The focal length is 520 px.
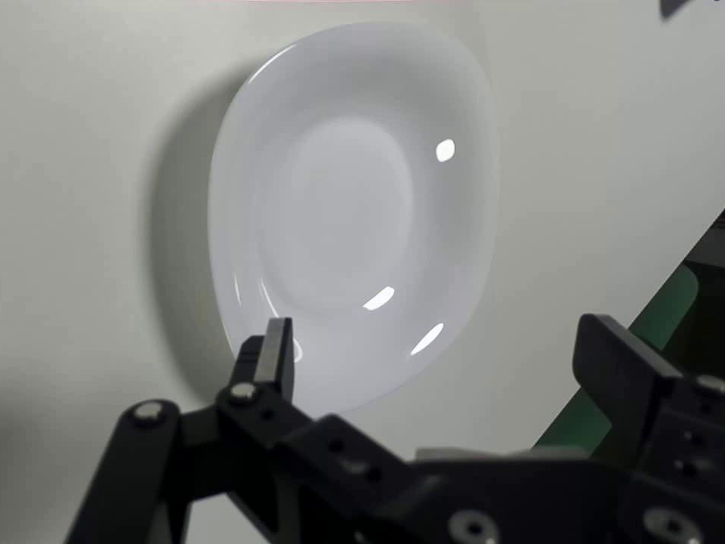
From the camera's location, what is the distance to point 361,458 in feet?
0.28

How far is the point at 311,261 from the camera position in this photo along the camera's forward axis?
0.30 metres

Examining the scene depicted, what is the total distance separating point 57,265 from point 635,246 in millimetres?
608

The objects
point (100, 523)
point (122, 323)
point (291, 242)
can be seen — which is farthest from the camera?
point (291, 242)

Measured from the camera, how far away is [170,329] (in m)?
0.26

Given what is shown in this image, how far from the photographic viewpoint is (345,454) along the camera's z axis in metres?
0.09

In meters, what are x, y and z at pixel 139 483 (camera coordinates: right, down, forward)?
(-0.038, 0.036, 0.085)

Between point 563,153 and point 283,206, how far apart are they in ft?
0.97

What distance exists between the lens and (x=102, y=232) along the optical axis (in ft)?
0.74

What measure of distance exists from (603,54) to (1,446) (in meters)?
0.52

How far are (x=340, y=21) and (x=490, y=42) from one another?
0.14m

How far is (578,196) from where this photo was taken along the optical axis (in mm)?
504

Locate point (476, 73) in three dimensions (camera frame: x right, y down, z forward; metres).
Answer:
(0.066, -0.117, 0.309)

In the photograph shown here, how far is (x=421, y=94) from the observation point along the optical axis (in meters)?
0.30

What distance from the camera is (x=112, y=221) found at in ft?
0.74

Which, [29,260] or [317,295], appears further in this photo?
[317,295]

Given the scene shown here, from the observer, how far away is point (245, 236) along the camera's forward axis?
25.9 cm

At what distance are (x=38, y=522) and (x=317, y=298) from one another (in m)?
0.18

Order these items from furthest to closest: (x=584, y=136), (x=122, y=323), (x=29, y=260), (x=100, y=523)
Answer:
1. (x=584, y=136)
2. (x=122, y=323)
3. (x=29, y=260)
4. (x=100, y=523)

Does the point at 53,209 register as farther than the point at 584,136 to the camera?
No

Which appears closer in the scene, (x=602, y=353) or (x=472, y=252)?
(x=602, y=353)

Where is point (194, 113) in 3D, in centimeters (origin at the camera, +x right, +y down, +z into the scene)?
(-7.9, -7.5, 23.9)

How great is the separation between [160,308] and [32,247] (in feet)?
0.21
